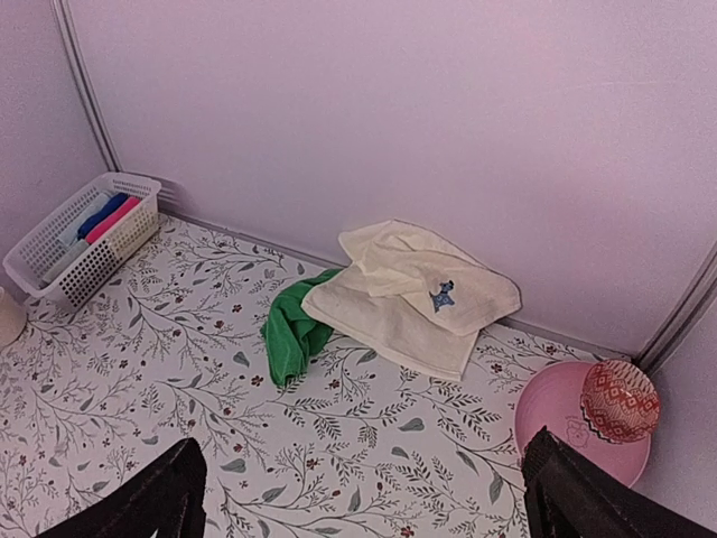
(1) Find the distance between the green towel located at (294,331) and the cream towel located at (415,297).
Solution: roughly 178 mm
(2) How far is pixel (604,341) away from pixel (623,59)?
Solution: roughly 406 mm
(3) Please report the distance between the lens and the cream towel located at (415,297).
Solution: roughly 543 mm
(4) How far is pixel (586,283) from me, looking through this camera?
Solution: roughly 456 mm
